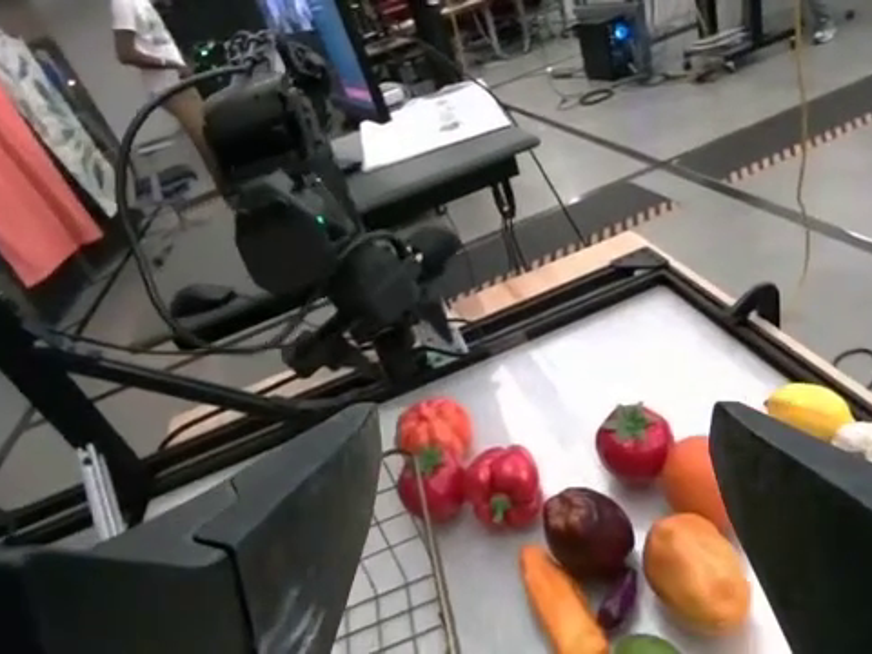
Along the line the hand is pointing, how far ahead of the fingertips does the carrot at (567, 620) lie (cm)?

23.3 cm

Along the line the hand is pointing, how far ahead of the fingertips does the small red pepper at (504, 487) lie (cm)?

35.1 cm

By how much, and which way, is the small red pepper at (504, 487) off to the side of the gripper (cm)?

Left by 0.3 cm

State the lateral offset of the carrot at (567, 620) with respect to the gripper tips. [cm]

Right by 4.3 cm

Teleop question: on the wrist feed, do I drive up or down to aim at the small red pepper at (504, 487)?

Down

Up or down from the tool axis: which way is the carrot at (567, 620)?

Down

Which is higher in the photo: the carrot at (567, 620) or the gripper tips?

The gripper tips

